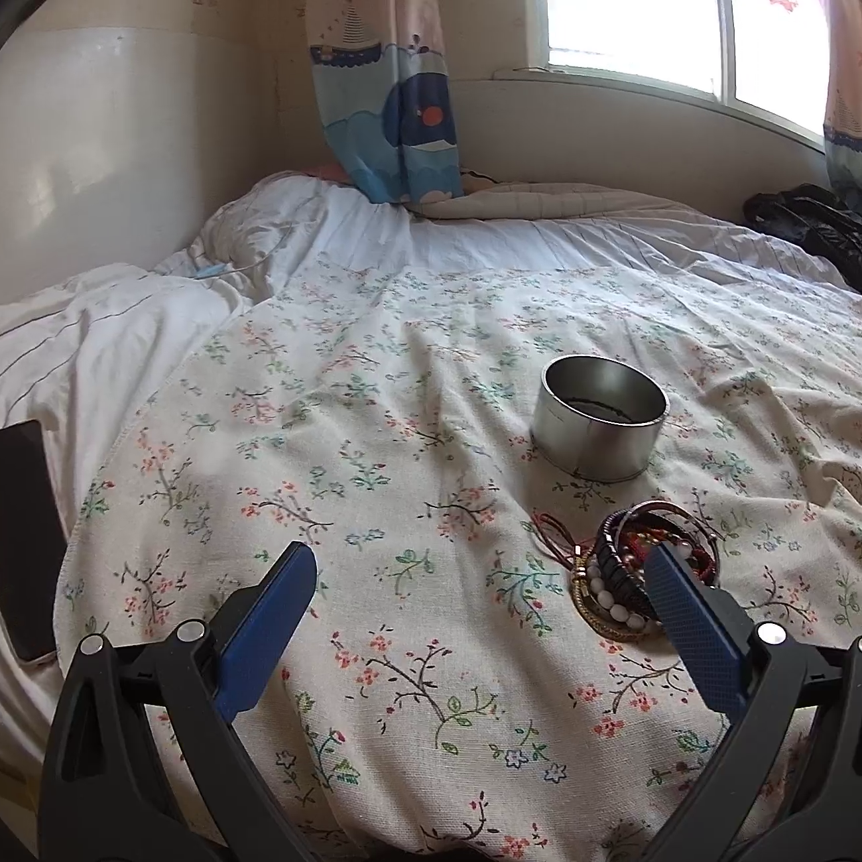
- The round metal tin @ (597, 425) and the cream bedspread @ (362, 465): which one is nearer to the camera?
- The round metal tin is in front.
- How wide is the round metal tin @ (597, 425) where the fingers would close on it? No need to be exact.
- Just about 9 cm.
